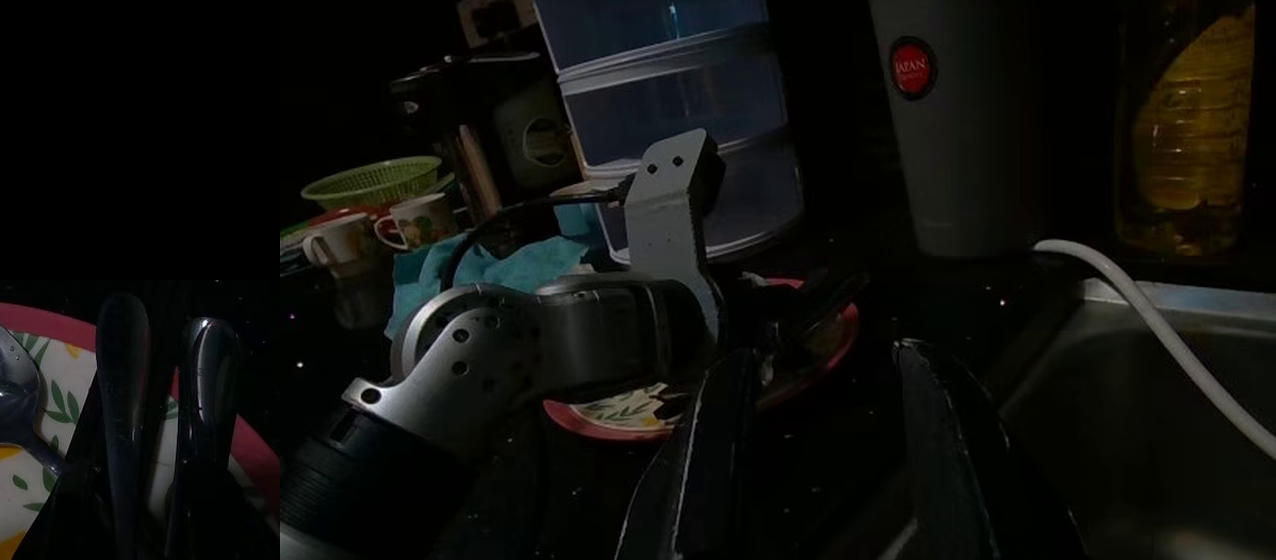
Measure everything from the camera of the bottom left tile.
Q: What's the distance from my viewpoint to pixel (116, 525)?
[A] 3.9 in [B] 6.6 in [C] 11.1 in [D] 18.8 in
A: A
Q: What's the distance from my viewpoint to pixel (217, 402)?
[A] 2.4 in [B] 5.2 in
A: B
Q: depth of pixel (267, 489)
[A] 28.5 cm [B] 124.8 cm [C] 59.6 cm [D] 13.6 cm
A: D
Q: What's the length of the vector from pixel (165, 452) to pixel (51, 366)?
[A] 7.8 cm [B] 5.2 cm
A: B
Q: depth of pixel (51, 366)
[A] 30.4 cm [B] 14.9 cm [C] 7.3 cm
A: B
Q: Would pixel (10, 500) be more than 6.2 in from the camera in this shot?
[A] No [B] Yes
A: A
